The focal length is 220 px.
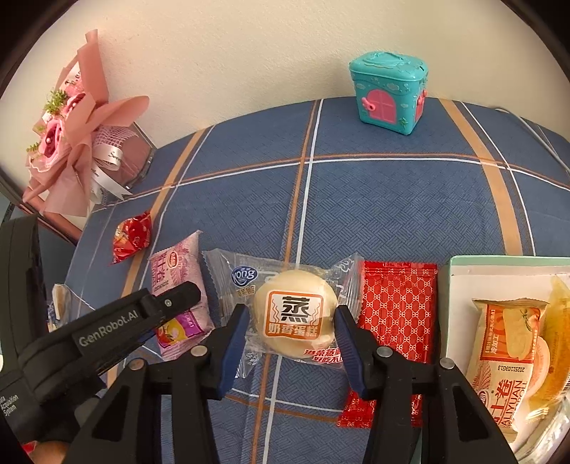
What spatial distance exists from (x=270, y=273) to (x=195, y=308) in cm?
7.3

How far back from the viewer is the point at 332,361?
116mm

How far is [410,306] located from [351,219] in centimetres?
8.4

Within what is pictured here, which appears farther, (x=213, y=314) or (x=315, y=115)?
(x=315, y=115)

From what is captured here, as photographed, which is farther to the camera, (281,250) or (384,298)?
(281,250)

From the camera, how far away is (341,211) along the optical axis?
0.597 feet

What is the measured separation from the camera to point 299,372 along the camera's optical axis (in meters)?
0.142

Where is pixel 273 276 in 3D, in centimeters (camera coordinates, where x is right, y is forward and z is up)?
(-0.8, 11.9, -1.3)

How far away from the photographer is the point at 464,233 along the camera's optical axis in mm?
138

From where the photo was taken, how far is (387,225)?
16.4 cm

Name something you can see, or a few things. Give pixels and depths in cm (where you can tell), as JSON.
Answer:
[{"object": "clear-wrapped steamed cake", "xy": [294, 314]}, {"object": "teal toy house", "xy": [388, 96], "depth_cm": 16.9}, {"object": "flat red packet", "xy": [395, 307], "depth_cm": 13.3}, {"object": "pale green tray", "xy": [450, 286], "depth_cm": 10.5}, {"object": "orange Swiss roll packet", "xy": [506, 343]}, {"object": "pink bouquet", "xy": [71, 143]}]

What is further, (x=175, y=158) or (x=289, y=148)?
(x=175, y=158)

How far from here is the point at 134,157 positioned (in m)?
0.332

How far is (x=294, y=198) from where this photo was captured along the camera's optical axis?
0.203 metres

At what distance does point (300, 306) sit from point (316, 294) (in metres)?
0.010

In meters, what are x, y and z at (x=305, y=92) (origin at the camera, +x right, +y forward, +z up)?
(0.026, 0.277, 0.248)

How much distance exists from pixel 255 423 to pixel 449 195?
0.830 ft

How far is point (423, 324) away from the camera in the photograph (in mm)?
121
